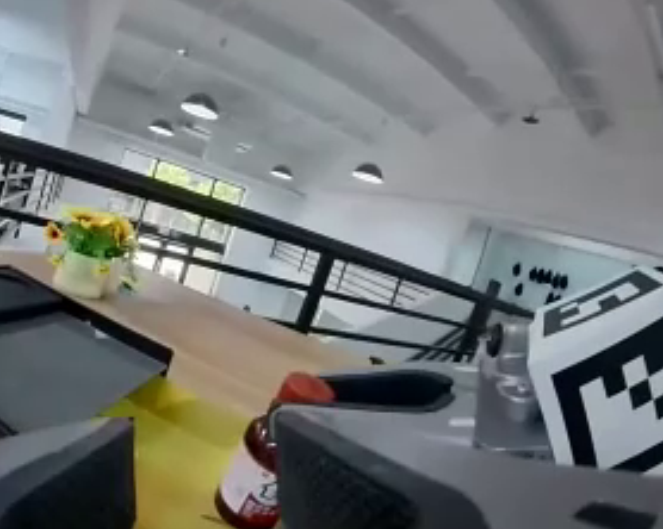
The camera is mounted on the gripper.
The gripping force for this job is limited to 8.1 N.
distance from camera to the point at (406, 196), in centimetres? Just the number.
601
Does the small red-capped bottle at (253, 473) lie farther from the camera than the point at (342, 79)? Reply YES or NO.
NO
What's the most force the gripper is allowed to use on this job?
8.1 N
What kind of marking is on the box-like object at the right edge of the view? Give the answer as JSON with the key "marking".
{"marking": "black and white square fiducial pattern"}
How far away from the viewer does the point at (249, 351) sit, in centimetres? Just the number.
64
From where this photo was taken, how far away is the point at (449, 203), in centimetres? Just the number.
570
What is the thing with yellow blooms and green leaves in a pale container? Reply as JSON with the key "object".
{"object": "potted flowers"}
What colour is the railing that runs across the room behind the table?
The railing is black.
